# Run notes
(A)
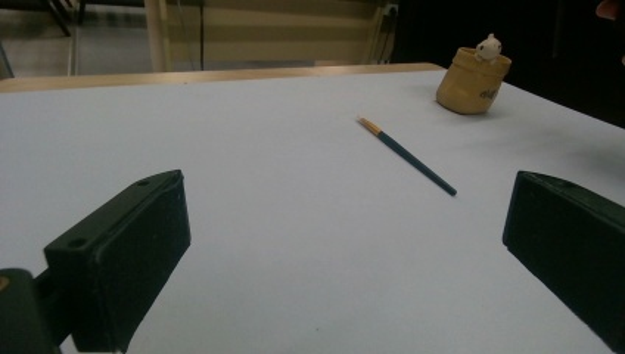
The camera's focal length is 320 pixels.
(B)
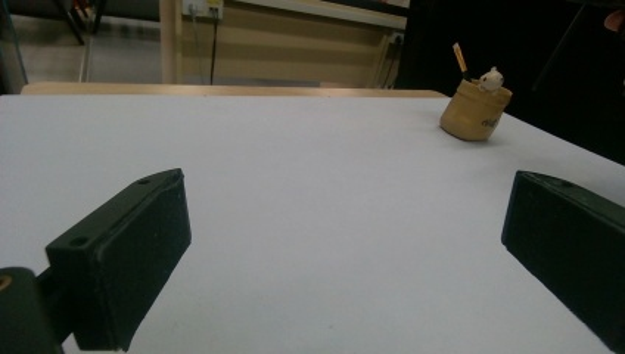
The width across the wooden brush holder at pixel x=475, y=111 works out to 0.073m.
